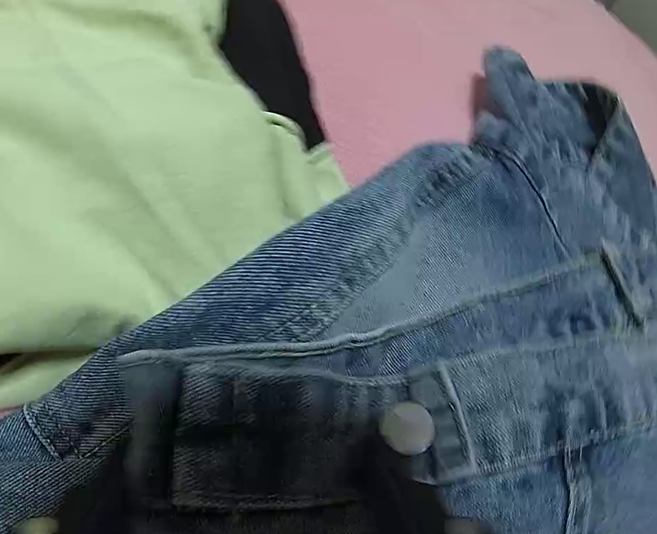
How much distance separates the camera from point (310, 454)?
=> 9.6 cm
Distance from camera: which is greater, point (590, 281) or point (585, 414)?
=> Point (590, 281)
Depth reading at point (162, 121)?
=> 11.1 cm
How far into the scene is point (202, 248), counting from the camera?
=> 11.2 cm
For the log: distance between point (310, 454) and point (599, 248)?
=> 16.8 cm
what depth is point (599, 248) at
=> 17.6 cm
